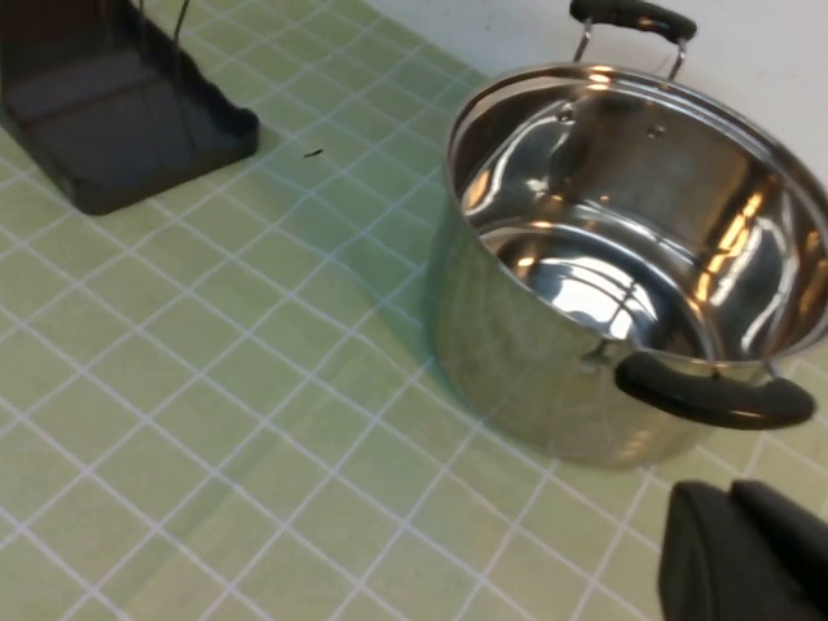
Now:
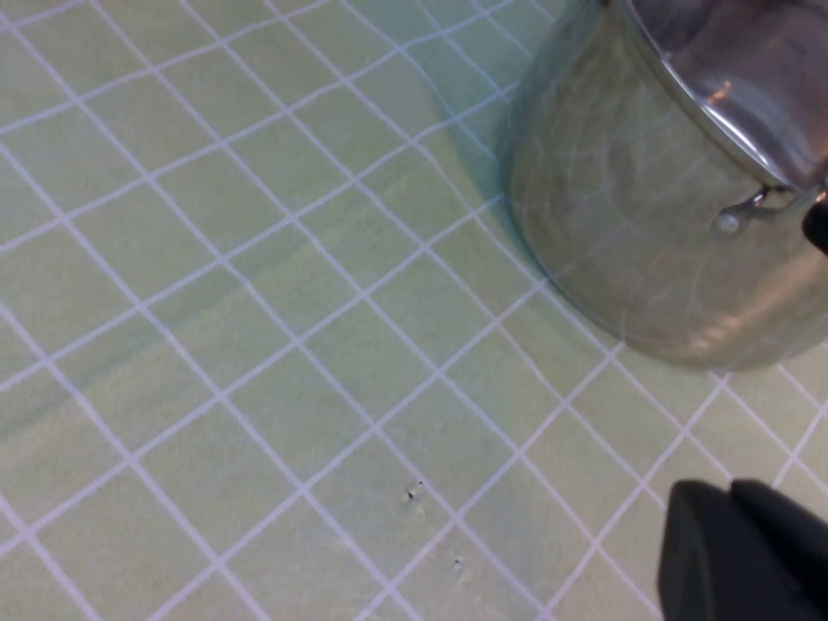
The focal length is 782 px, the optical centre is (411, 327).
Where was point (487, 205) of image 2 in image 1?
[422, 368]
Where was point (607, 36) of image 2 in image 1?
[468, 245]
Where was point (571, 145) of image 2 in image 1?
[467, 322]
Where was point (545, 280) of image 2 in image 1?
[481, 421]
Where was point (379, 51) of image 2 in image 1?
[314, 262]
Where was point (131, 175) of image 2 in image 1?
[133, 421]
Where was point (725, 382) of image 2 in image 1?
[651, 474]
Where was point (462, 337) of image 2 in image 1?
[419, 488]
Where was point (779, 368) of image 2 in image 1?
[698, 449]
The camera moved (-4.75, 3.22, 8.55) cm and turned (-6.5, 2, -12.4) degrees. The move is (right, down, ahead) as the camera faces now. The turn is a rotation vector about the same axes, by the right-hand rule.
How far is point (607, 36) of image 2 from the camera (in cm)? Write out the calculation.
In image 1: (468, 245)
Lens distortion: small
Corrected for the turn = (468, 245) rotated by (6.5, -2, 12.4) degrees = (468, 166)
Parallax in x = 468 - 607 = -139 px
Pixels from centre = 468 - 411 = 57 px
Depth = (focal length · move right - pixels from centre · move ahead) / parallax = (782 · (-4.75) - 57 · 8.55) / (-139) = (-3714.5 - 487.35) / (-139) = -4201.85 / (-139) = 30.2 cm
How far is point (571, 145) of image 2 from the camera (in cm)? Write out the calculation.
In image 1: (467, 322)
Lens distortion: small
Corrected for the turn = (467, 322) rotated by (6.5, -2, 12.4) degrees = (449, 243)
Parallax in x = 449 - 571 = -122 px
Pixels from centre = 449 - 411 = 38 px
Depth = (focal length · move right - pixels from centre · move ahead) / parallax = (782 · (-4.75) - 38 · 8.55) / (-122) = (-3714.5 - 324.9) / (-122) = -4039.4 / (-122) = 33.1 cm
